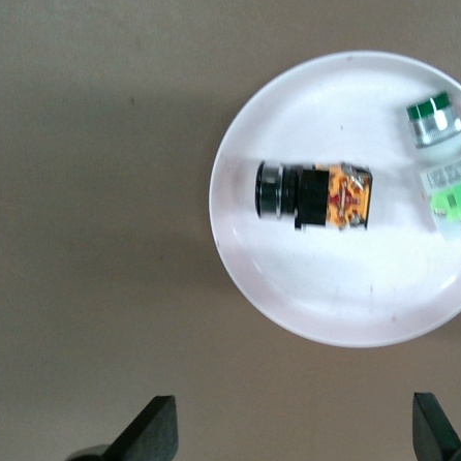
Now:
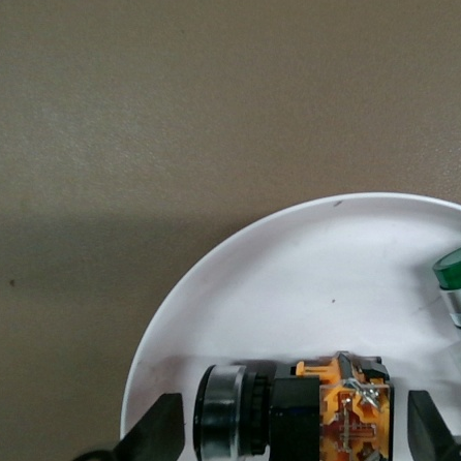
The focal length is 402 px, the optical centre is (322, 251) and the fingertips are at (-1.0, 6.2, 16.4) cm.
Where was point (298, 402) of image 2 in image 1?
[316, 181]
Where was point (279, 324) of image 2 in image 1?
[306, 140]
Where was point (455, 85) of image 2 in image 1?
out of view
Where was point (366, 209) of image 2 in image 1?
[368, 65]
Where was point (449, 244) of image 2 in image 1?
[420, 94]
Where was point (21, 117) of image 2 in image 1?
out of view
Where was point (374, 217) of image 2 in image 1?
[373, 71]
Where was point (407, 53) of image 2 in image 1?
out of view
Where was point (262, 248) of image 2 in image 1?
[297, 88]
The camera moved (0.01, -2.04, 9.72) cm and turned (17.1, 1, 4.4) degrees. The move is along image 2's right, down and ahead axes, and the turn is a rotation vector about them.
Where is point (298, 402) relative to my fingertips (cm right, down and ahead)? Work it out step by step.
In image 1: (316, 181)
Lens distortion: small
With the camera's turn undone = (316, 181) rotated by (-17.1, -1, -4.4) degrees = (308, 303)
Shift in y = 303 - 402 = -99 px
Pixels from centre = 303 - 251 = 52 px
Depth = (focal length * move down - pixels from centre * move ahead) / shift = (402 * (-2.04) - 52 * 9.72) / (-99) = (-820.08 - 505.44) / (-99) = -1325.52 / (-99) = 13.4 cm
Right of the camera = (x - centre x) * depth / focal length = (298 - 322) * 13.4 / 402 = -0.8 cm
Down from the camera = (y - centre y) * depth / focal length = (402 - 251) * 13.4 / 402 = 5.0 cm
Offset = (right, down, depth) - fingertips = (-0.8, 5.0, 13.4) - (-1.0, 6.2, 16.4) = (0.2, -1.2, -3.0) cm
Between the fingers? maybe
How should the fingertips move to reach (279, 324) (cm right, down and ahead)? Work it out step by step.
In image 1: (306, 140)
Lens distortion: small
With the camera's turn undone = (306, 140) rotated by (-17.1, -1, -4.4) degrees = (296, 264)
Shift in y = 264 - 324 = -60 px
Pixels from centre = 264 - 251 = 13 px
Depth = (focal length * move down - pixels from centre * move ahead) / shift = (402 * (-2.04) - 13 * 9.72) / (-60) = (-820.08 - 126.36) / (-60) = -946.44 / (-60) = 15.8 cm
Right of the camera = (x - centre x) * depth / focal length = (279 - 322) * 15.8 / 402 = -1.7 cm
Down from the camera = (y - centre y) * depth / focal length = (324 - 251) * 15.8 / 402 = 2.9 cm
Offset = (right, down, depth) - fingertips = (-1.7, 2.9, 15.8) - (-1.0, 6.2, 16.4) = (-0.7, -3.3, -0.6) cm
Between the fingers? no
